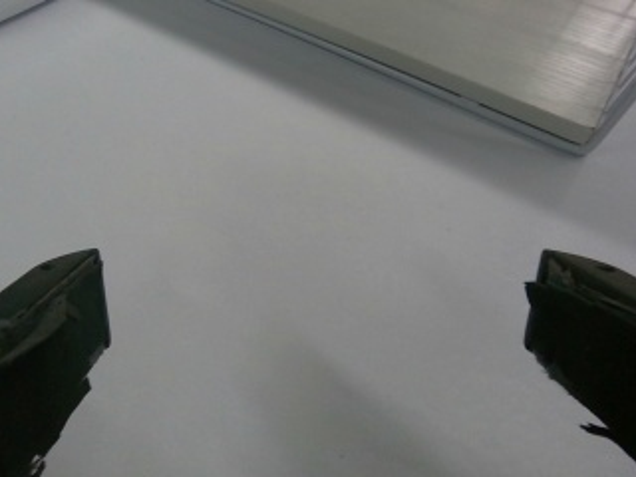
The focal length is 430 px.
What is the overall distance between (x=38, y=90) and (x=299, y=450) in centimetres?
21.5

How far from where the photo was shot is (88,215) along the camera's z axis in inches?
6.74

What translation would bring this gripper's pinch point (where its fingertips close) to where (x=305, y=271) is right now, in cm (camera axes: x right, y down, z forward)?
(-0.3, 0.6, 5.5)

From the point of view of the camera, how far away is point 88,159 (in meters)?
0.19

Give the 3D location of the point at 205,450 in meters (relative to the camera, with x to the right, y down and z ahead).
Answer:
(-0.034, 0.064, 0.128)

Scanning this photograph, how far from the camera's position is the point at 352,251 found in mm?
175

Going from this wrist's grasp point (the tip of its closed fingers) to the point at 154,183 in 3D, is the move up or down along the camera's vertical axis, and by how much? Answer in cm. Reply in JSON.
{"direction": "up", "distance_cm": 3.1}

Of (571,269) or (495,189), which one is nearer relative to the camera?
(571,269)

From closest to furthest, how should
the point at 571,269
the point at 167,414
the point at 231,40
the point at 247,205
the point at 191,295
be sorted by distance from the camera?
the point at 571,269 < the point at 167,414 < the point at 191,295 < the point at 247,205 < the point at 231,40

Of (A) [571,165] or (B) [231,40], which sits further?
(B) [231,40]

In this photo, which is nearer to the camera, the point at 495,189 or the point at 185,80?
the point at 495,189

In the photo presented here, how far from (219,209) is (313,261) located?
0.151 feet

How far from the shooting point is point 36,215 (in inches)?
6.63

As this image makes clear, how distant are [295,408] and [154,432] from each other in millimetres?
44

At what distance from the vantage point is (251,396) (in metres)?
0.14

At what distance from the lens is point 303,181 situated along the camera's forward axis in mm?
194

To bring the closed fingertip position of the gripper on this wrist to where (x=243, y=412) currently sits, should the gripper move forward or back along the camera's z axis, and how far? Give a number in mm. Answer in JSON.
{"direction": "forward", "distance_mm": 23}

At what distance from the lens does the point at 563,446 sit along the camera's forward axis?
14.1 centimetres

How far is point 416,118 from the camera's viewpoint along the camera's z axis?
0.744ft

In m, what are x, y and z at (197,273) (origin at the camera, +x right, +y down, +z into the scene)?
(-0.046, 0.013, 0.162)

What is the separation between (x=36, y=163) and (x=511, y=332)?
20.9 cm

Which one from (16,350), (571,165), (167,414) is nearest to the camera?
(16,350)

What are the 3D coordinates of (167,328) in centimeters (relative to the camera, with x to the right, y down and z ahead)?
(-5.3, 3.2, 14.8)

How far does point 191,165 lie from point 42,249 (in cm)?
7.1

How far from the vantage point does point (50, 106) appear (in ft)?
0.68

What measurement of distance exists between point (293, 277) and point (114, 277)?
68 millimetres

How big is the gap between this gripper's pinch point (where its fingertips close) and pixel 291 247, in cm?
6.1
